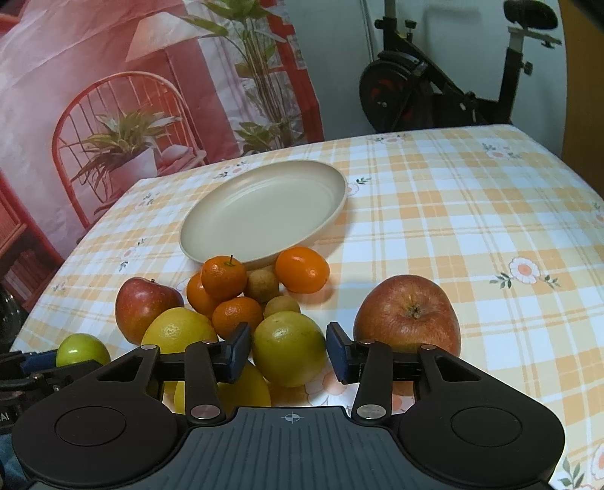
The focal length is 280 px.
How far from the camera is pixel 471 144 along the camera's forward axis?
1.091 feet

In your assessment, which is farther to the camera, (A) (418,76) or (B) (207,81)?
(A) (418,76)

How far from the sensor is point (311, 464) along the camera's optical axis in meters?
0.042

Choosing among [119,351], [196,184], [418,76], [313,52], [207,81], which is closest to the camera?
[119,351]

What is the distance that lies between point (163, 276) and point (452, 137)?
46.9 centimetres

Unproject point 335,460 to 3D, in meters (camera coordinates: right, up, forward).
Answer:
(0.009, -0.037, 0.043)

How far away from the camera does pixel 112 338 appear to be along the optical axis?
0.827 ft

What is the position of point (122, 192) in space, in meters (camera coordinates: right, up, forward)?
(-0.460, 0.197, 0.663)

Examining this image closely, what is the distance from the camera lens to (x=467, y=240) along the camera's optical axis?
213 mm

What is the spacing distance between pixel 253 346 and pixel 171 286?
0.171 m

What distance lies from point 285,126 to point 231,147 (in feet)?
0.750

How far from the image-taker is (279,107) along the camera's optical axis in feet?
2.887

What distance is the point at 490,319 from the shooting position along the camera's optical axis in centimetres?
15.7

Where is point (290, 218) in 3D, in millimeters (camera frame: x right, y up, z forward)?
(1, 50, 306)

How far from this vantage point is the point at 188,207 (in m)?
0.415

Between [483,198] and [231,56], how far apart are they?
82.7 cm

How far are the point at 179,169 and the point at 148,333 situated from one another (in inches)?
27.46

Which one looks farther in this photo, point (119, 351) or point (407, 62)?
point (407, 62)

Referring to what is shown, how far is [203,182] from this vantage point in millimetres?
474

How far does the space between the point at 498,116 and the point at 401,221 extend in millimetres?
946

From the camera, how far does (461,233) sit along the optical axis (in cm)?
22.1

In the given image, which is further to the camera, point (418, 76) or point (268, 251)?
point (418, 76)

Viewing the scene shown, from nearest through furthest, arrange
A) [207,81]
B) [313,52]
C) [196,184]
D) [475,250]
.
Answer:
1. [475,250]
2. [196,184]
3. [207,81]
4. [313,52]
